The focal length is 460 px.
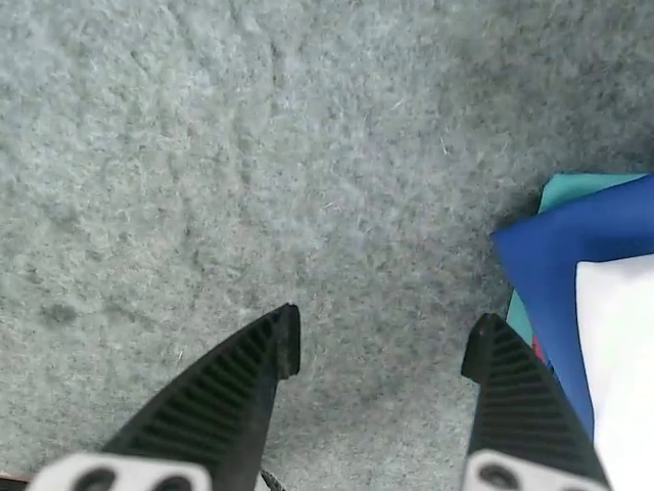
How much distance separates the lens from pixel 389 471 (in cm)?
27.9

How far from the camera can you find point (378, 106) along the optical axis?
19.2 centimetres

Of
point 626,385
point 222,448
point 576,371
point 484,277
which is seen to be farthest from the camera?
point 484,277

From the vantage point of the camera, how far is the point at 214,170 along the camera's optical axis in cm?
20.3

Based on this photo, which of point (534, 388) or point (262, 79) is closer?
point (534, 388)

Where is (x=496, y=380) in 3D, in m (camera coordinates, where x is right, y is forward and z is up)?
(0.034, 0.100, -0.029)

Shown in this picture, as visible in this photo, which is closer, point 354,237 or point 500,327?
point 500,327

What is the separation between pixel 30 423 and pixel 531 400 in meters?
0.29

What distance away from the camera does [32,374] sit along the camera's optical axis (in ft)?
0.82

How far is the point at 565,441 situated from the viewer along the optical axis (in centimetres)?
8.2

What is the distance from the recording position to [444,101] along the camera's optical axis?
0.19 metres

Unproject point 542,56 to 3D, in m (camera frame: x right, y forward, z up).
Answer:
(0.082, 0.184, 0.075)

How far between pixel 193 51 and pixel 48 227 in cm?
10.8

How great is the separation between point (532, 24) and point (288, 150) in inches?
4.28

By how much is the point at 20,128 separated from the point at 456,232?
0.644 ft

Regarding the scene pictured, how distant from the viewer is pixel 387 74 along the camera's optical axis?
18.7cm

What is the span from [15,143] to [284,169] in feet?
0.38

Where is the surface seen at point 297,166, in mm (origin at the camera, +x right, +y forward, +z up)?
(-17, 202, 35)

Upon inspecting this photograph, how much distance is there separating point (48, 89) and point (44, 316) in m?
0.11

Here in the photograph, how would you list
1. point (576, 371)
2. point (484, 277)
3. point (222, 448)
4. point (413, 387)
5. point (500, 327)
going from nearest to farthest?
1. point (222, 448)
2. point (500, 327)
3. point (576, 371)
4. point (484, 277)
5. point (413, 387)

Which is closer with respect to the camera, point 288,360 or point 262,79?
point 288,360

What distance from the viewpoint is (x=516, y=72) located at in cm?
18.6

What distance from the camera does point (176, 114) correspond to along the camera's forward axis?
0.19 m
